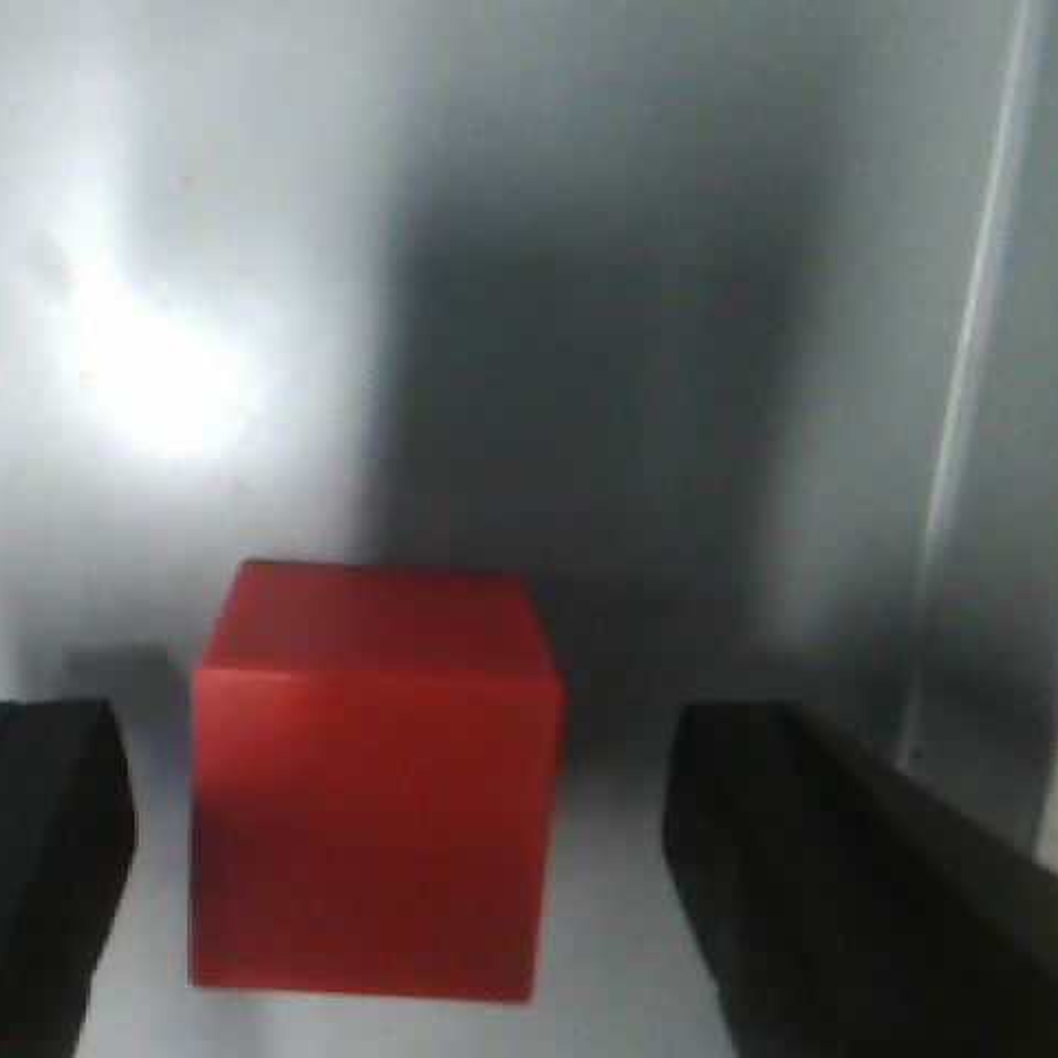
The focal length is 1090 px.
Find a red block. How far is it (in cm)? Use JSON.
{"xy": [375, 706], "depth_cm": 10.5}
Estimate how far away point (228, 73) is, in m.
0.124
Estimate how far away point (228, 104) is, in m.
0.125
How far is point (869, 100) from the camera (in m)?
0.124
